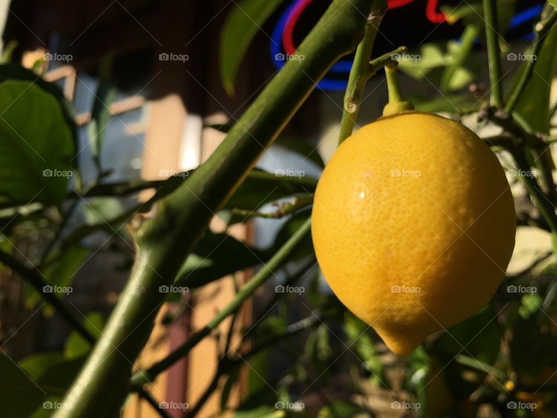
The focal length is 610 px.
What would you say the width of the lemon stem near <394, 93> is?
It measures about 0.5 cm.

To pick up the lemon near <412, 224>, how wide is it across?
6.4 cm

Sanity check: how long is the lemon stem near <394, 93> really?
Looks like 1.7 cm.

At what distance from the camera does the green branch near <227, 310> appear?
It's 23.9 cm away.

